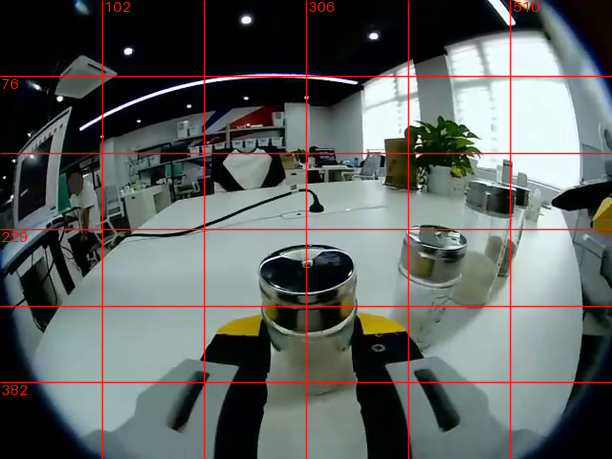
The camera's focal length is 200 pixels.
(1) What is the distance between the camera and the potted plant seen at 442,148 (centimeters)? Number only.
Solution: 68.3
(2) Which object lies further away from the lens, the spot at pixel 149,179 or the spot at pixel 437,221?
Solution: spot at pixel 149,179
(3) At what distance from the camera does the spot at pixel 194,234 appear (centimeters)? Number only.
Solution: 37.6
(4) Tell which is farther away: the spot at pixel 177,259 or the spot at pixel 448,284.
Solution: spot at pixel 177,259
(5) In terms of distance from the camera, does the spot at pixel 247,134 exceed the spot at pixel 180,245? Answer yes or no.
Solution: Yes
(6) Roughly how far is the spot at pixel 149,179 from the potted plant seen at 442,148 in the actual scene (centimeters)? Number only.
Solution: 588.4
